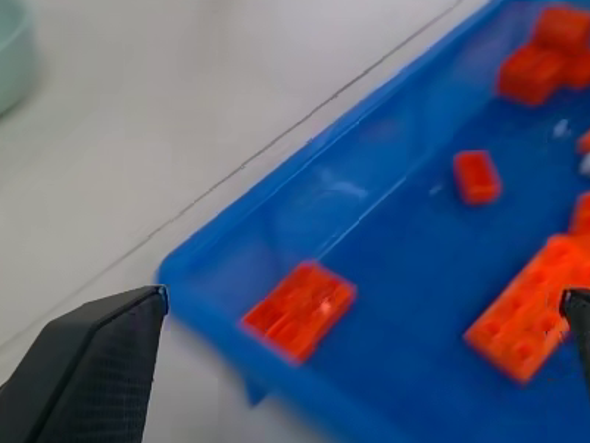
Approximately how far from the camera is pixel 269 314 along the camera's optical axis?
0.25 meters

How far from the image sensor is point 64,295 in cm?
29.0

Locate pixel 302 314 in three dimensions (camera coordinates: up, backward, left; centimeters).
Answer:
(-4.0, -24.6, -0.3)

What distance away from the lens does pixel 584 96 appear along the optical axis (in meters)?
0.36

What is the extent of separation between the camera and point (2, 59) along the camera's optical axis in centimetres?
38.0

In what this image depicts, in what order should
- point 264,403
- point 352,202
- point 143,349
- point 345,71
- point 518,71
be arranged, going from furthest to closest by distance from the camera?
point 345,71, point 518,71, point 352,202, point 264,403, point 143,349

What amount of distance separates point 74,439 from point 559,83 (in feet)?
1.24

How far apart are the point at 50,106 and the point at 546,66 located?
0.33 metres

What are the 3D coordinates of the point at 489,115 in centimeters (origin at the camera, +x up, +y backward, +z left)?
(6.4, -35.5, -11.8)

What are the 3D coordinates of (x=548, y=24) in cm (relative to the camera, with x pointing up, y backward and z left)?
(12.6, -37.4, -16.2)

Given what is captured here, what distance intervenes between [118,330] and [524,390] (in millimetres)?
195

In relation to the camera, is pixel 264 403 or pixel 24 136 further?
pixel 24 136

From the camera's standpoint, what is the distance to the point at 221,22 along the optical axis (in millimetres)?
490

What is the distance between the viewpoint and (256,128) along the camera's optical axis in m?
0.38

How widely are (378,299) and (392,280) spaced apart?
0.01 metres

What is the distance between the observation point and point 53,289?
294mm

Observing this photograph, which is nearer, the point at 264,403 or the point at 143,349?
the point at 143,349

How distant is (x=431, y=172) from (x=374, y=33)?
0.587 ft

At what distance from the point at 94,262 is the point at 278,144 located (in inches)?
5.12

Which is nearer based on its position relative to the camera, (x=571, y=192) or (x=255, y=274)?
(x=255, y=274)

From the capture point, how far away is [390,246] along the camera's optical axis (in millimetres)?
284

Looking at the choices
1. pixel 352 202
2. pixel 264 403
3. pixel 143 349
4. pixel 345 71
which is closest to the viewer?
pixel 143 349

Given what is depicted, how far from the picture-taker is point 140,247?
308 mm
